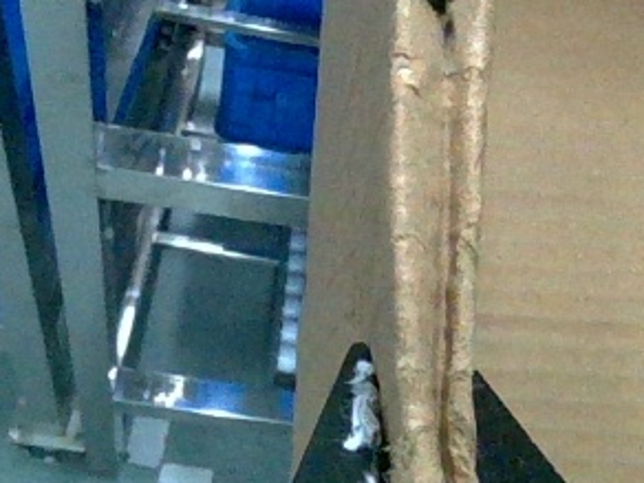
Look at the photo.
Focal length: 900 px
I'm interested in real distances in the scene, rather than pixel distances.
| Euclidean the spot at (x=607, y=376)–the spot at (x=87, y=199) | 46.1 centimetres |
| the spot at (x=102, y=287) compared to the spot at (x=87, y=199), nearer | the spot at (x=87, y=199) |
| the spot at (x=49, y=307) distance from viewpoint | 84.7 centimetres |
| the spot at (x=3, y=285) → the spot at (x=612, y=391) length | 62.6 centimetres |
| 3D dist the spot at (x=470, y=426) to the spot at (x=102, y=287) | 70.9 centimetres |
